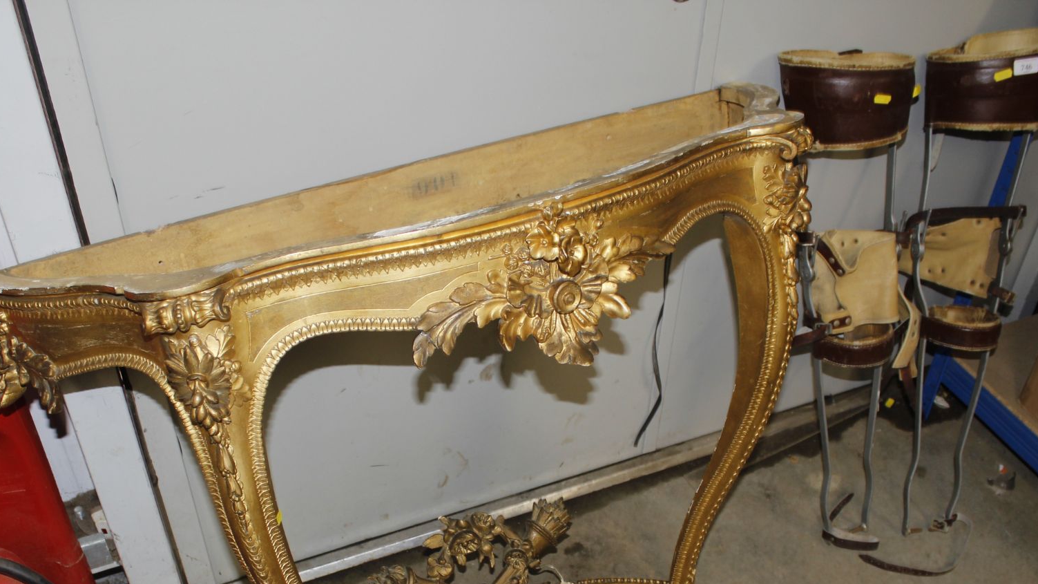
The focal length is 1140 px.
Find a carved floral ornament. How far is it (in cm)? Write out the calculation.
Location: (548, 289)
Edges: (415, 343), (670, 245)
Size in pixels = √((670 − 415)² + (343 − 245)²) = 273 px
True size ≈ 33.3 cm
Distance = focal length × true size ÷ size in pixels = 1140 × 33.3 ÷ 273 = 139.1 cm
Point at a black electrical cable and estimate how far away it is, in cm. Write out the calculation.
Location: (656, 360)
Edges: (639, 444), (668, 260)
Size in pixels = √((668 − 639)² + (444 − 260)²) = 186 px
True size ≈ 36.3 cm
Distance = focal length × true size ÷ size in pixels = 1140 × 36.3 ÷ 186 = 222.5 cm
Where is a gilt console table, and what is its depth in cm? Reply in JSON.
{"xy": [429, 283], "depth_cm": 135.7}
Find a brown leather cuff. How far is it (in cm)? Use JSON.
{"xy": [993, 81], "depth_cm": 186.5}
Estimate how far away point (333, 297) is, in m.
1.339
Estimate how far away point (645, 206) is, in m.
1.430
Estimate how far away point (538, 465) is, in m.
2.243
